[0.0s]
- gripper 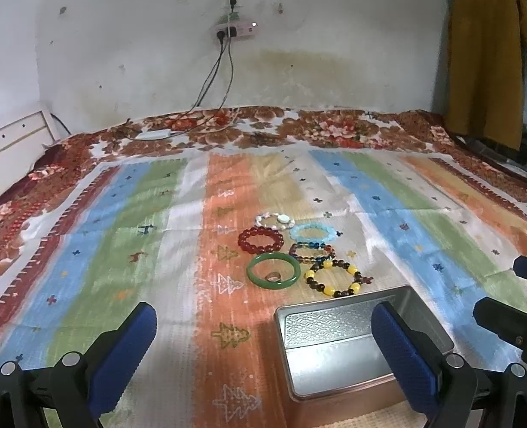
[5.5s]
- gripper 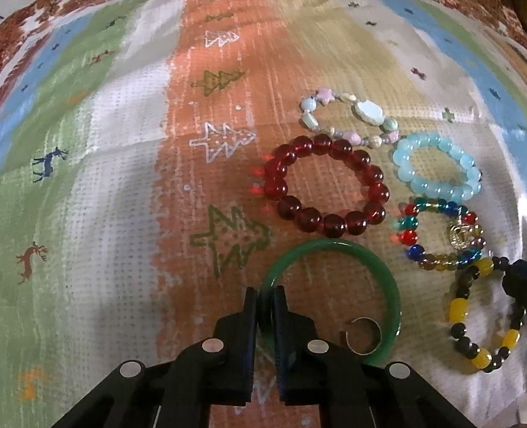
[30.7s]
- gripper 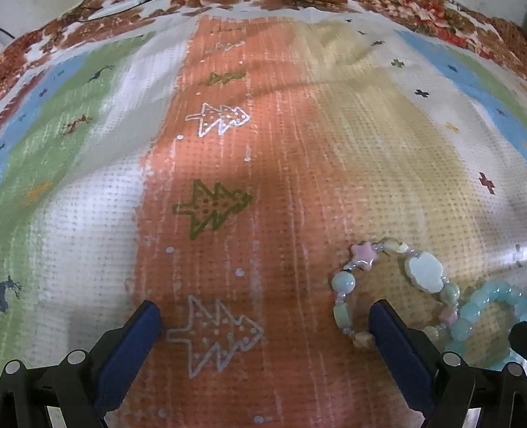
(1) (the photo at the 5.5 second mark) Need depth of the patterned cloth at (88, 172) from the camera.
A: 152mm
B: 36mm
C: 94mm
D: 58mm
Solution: A
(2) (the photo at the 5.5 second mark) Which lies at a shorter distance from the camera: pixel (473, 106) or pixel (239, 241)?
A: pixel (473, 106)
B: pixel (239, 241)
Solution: B
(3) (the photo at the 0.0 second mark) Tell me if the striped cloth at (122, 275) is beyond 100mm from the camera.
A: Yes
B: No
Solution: A
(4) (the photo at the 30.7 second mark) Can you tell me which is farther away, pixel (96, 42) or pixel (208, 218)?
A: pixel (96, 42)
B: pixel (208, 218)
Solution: A
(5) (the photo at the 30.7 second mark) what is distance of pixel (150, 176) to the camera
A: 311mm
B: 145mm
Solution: B
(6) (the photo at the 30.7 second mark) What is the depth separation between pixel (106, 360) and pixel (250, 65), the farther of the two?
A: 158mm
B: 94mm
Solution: A
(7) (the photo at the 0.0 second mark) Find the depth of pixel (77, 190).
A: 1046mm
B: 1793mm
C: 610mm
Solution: C
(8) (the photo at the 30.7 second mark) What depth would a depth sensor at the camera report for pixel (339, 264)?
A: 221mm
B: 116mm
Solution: B
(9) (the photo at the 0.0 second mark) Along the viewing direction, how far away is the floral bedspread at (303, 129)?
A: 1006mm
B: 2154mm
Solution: A
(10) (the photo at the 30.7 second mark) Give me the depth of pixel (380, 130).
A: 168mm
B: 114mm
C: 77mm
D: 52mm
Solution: A
